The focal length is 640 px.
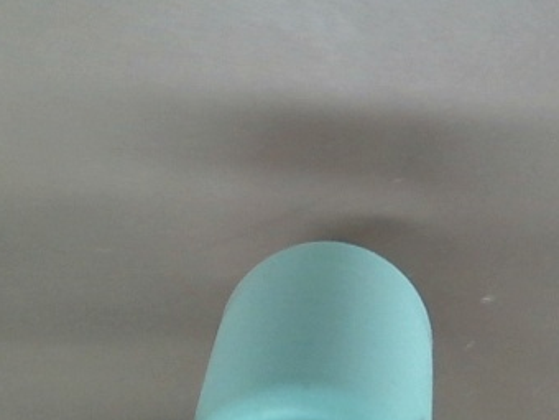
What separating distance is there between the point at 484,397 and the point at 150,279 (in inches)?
7.19

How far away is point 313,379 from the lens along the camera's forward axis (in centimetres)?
14.1

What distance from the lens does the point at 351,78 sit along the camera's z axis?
0.965 feet

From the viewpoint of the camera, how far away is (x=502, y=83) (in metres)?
0.287

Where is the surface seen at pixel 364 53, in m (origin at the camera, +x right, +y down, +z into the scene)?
(0.039, -0.071, 0.291)

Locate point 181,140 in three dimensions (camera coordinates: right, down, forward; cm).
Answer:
(-4.5, -3.2, 31.0)

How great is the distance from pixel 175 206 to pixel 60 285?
0.073m

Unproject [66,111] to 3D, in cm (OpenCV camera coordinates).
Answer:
(-9.9, -4.6, 31.2)

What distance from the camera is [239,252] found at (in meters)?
0.319

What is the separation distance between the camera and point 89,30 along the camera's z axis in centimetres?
30.3

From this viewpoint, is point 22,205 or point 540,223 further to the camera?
point 22,205

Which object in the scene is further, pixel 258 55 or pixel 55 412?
pixel 55 412

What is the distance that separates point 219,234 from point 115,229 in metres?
0.051

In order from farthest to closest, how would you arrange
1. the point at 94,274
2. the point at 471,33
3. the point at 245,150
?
the point at 94,274 > the point at 245,150 > the point at 471,33

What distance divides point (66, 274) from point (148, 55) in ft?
0.383

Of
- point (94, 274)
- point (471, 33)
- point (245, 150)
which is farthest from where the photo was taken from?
point (94, 274)

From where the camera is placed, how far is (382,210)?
1.004 ft

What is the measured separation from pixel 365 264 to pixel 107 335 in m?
0.185

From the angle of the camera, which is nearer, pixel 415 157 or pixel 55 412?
pixel 415 157

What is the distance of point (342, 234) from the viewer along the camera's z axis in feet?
1.020

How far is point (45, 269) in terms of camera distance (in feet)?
1.087

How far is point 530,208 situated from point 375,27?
113 millimetres

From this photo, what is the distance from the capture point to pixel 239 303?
0.647ft
